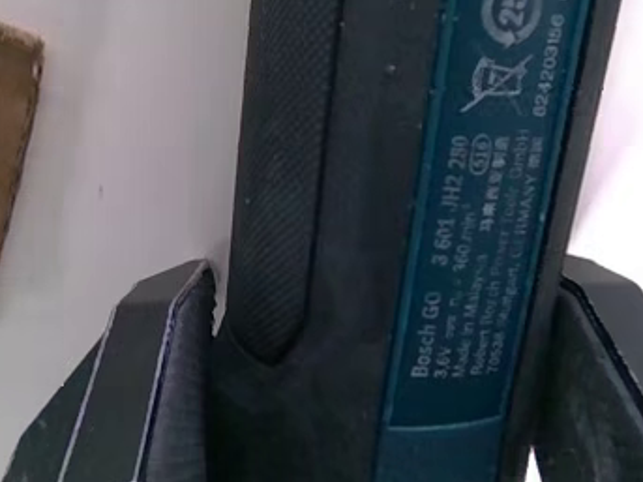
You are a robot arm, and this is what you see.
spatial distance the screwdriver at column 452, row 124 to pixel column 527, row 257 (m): 0.016
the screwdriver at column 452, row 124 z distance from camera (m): 0.065
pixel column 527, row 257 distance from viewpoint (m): 0.071
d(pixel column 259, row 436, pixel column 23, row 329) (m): 0.042
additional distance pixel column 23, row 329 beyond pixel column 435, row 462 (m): 0.025
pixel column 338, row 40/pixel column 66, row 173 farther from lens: pixel column 66, row 173
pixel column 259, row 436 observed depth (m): 0.079
